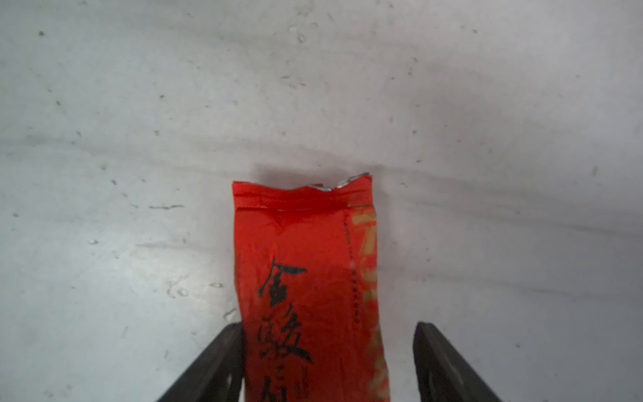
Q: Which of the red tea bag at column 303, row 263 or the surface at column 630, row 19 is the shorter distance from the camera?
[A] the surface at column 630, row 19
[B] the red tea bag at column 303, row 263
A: [B]
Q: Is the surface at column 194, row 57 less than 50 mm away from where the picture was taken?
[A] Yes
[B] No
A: [B]
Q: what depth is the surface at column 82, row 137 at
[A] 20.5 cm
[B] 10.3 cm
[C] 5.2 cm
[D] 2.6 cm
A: [B]
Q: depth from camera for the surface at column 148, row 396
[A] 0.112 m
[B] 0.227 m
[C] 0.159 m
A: [A]
